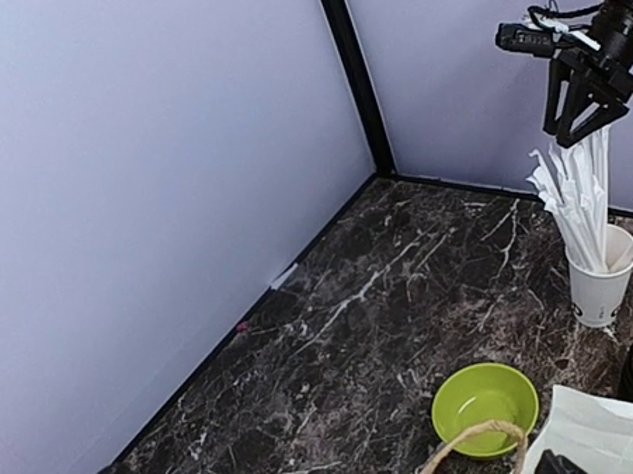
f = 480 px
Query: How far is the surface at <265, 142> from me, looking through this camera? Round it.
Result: roughly 76 cm
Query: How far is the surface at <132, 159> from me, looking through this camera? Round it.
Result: roughly 59 cm
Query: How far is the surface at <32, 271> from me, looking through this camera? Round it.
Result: roughly 51 cm
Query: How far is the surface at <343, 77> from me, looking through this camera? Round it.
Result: roughly 88 cm
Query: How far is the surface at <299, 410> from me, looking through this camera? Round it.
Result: roughly 60 cm
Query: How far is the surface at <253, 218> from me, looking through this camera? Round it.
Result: roughly 77 cm
